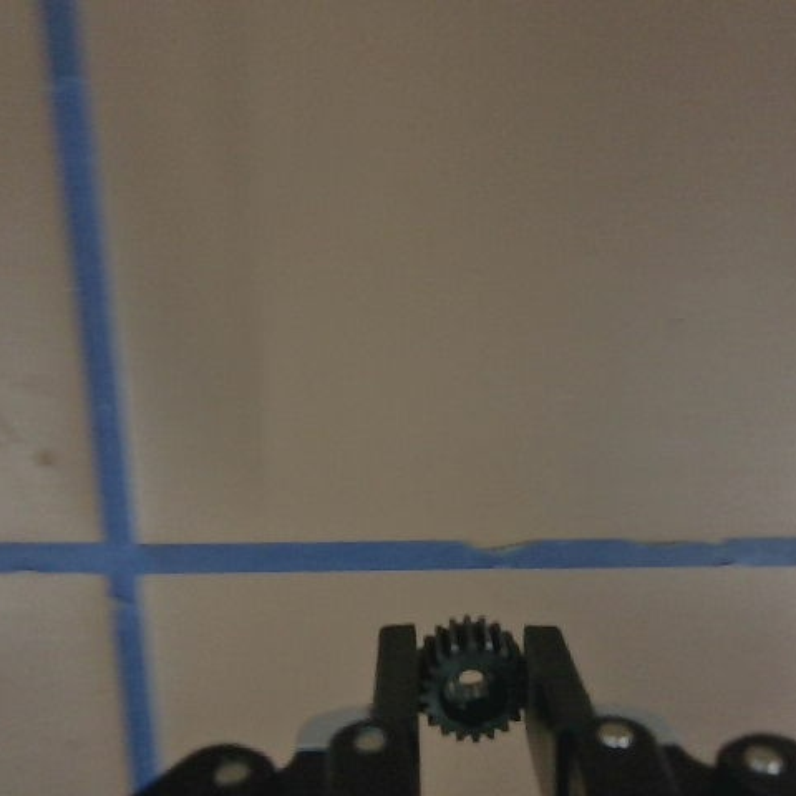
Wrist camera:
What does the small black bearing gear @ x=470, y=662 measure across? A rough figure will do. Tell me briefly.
Best guess: 2 cm.
